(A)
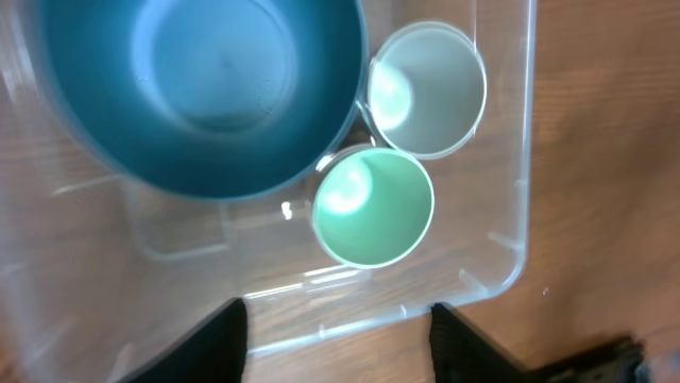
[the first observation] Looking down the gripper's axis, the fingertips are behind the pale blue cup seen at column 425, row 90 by 20 cm.
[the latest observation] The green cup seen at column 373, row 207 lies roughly 21 cm from the fingertips.
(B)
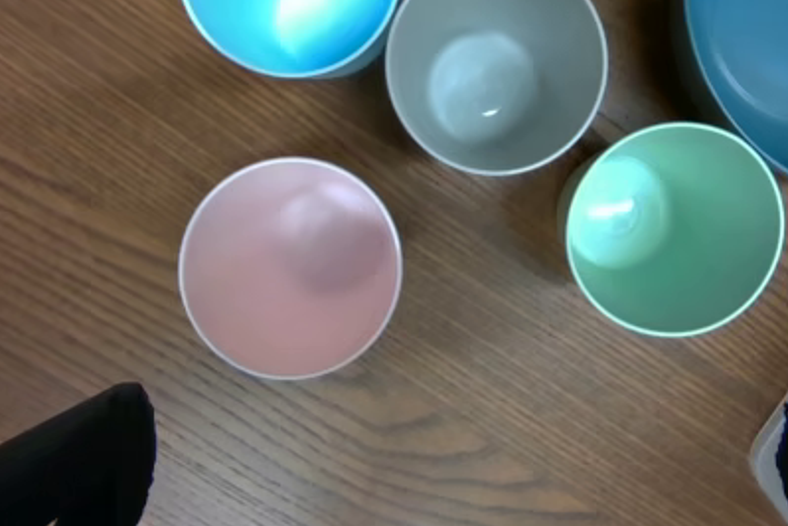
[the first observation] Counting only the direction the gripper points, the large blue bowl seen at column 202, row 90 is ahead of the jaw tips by 19 cm.
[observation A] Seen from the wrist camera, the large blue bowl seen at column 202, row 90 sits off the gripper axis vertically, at 3 cm up.
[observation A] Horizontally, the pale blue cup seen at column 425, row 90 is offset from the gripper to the right.
